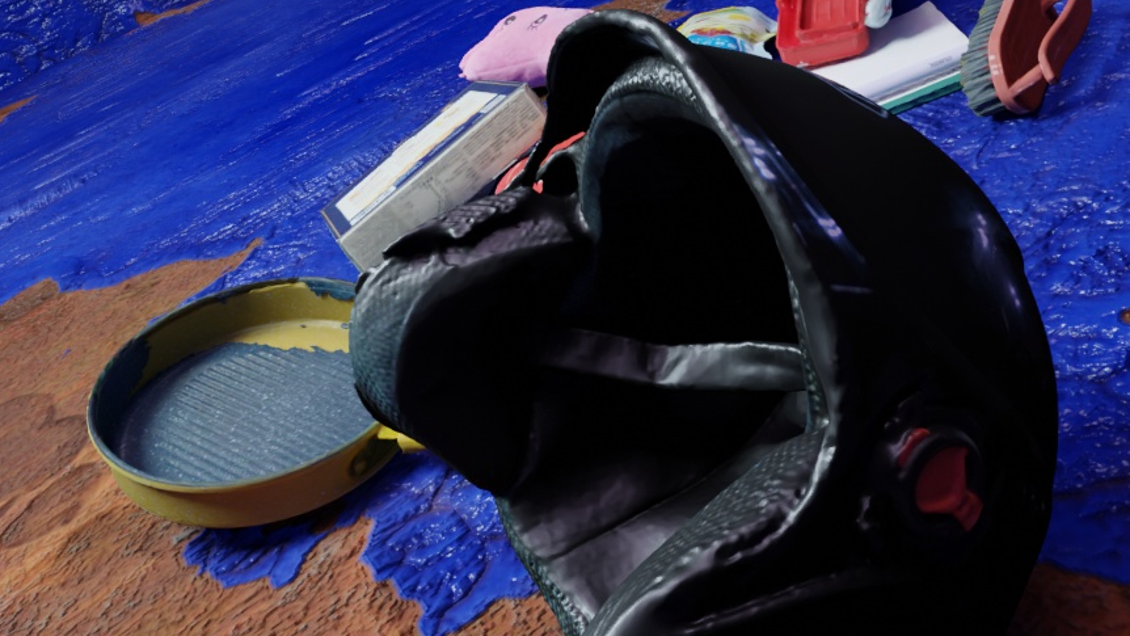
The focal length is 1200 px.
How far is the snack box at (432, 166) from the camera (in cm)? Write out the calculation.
Edge pixels: (342, 250), (531, 90)
Physical size ~ 19.7 cm
Size in pixels = sqrt((531 - 342)**2 + (250 - 90)**2) = 248 px
Distance from the camera = focal length * physical size / size in pixels = 1200 * 19.7 / 248 = 95.3 cm
